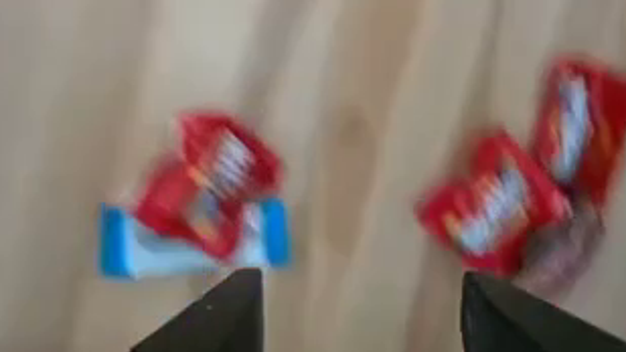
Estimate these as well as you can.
- From the viewpoint of this shot, is point (104, 55) under 48 cm away?
= yes
- the camera and point (319, 183) more than 30 cm apart?
= yes
- How far from the camera would you say point (116, 304) is? (Unit: centimeters) Leave out the unit.
= 33.6
- Point (13, 21): less than 16 cm from camera?
= no
- Can you tell me whether point (9, 164) or point (509, 122) is closer to the camera?
= point (9, 164)
- Report the depth value at point (306, 152). (Unit: centimeters) Leave out the unit.
= 35.7
